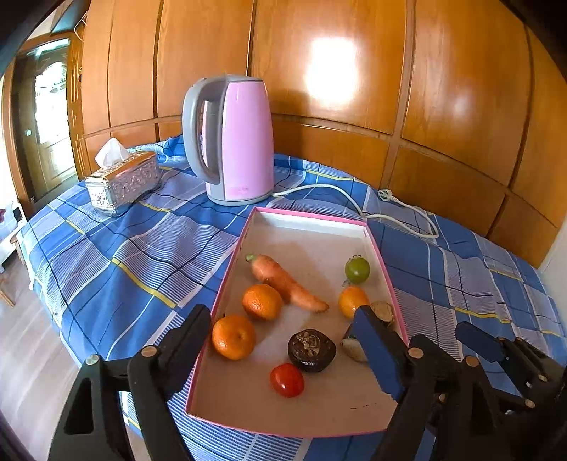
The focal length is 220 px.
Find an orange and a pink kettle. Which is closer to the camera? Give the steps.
Orange: pixel (262, 301), depth ≈ 19.9 cm
Pink kettle: pixel (233, 159), depth ≈ 34.3 cm
Depths: 19.9 < 34.3
Closer: orange
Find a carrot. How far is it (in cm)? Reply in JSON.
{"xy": [266, 269], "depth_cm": 23.6}
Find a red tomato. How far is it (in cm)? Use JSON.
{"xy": [286, 378], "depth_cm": 14.9}
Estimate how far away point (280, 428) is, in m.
0.13
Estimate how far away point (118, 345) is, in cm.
16.4
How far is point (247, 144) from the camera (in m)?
0.34
